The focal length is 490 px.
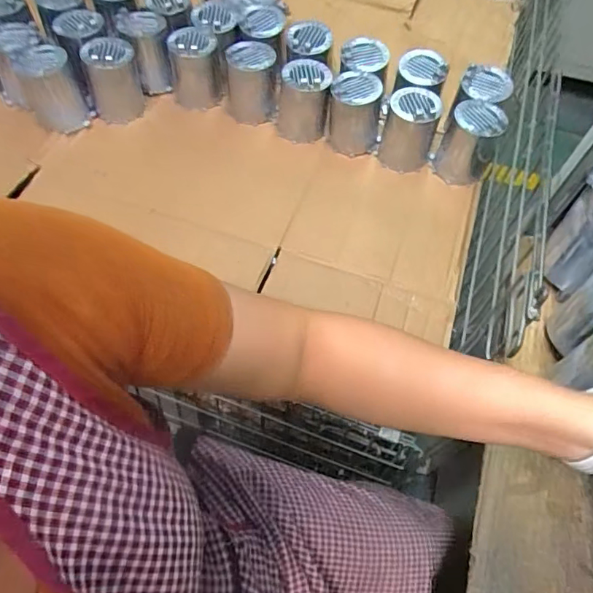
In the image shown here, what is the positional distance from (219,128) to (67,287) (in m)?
0.752

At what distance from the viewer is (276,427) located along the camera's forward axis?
0.999 meters

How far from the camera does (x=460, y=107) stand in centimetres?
80.0

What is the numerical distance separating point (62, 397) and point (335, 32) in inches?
44.98

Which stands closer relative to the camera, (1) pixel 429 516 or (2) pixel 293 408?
(1) pixel 429 516

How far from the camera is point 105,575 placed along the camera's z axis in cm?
25.4

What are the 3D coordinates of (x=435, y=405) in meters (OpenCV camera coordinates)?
(0.100, 0.078, 0.351)

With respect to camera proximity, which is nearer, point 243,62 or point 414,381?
point 414,381

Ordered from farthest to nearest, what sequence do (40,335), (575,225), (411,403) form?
(575,225) > (411,403) > (40,335)

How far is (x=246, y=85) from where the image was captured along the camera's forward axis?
88.2 centimetres

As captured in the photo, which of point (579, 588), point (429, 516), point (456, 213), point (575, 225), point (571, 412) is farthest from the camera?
point (456, 213)

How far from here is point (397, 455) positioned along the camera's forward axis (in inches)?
33.62

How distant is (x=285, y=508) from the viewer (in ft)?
1.774

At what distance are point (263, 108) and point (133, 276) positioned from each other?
28.68 inches

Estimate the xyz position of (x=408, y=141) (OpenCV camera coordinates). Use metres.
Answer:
(0.192, -0.265, 0.836)

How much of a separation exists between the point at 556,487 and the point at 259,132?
28.66 inches

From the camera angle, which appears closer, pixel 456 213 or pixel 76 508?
pixel 76 508

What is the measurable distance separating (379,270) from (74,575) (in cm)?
59.1

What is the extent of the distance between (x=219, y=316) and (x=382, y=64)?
72.1 centimetres

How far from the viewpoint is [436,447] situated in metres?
1.178

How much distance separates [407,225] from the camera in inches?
30.47

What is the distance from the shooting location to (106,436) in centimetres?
26.2

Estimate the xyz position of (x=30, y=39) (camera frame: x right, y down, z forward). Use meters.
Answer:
(-0.453, -0.439, 0.829)
